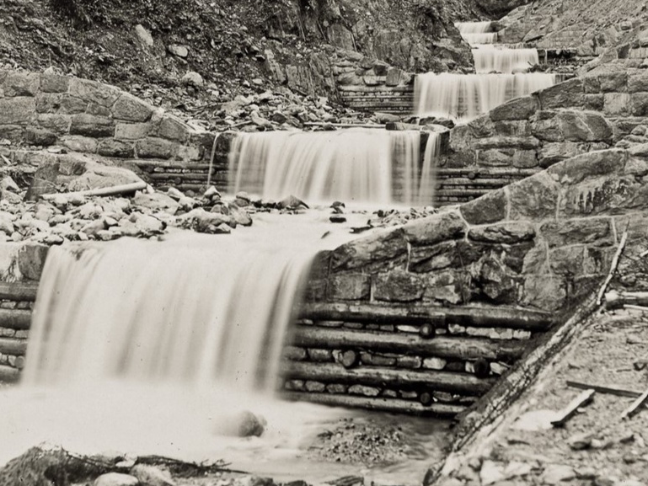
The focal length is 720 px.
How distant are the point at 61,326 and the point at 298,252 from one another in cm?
236

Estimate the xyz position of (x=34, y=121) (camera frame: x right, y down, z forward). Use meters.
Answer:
(-4.96, -2.08, 12.24)

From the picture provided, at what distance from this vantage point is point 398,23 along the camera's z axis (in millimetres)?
22382

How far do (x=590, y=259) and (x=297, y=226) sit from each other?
411 centimetres

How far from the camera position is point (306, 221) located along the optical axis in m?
9.44

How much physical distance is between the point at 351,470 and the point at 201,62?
48.5 ft

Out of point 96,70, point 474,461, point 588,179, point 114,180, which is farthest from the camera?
point 96,70

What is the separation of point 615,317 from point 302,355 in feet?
8.47

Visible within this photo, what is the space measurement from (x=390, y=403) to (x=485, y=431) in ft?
6.24

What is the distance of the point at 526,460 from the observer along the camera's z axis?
10.8 feet

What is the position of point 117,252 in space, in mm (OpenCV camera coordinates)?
(-2073, 93, 7188)

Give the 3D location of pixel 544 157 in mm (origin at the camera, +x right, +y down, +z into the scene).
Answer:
(3164, -1220, 10266)

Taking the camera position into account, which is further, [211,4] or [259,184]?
[211,4]

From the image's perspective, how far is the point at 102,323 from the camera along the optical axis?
6664 millimetres

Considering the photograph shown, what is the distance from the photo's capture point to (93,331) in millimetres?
6668

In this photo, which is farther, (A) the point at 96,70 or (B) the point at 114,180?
(A) the point at 96,70

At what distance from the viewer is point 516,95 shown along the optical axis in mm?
15424

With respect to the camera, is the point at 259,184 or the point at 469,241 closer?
the point at 469,241

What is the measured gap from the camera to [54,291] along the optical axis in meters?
6.99

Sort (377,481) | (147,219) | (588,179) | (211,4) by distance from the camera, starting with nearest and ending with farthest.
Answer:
(377,481), (588,179), (147,219), (211,4)

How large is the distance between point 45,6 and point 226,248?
12.0 m

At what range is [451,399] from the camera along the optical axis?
5749 mm

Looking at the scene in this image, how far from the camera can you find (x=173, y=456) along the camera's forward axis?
486cm
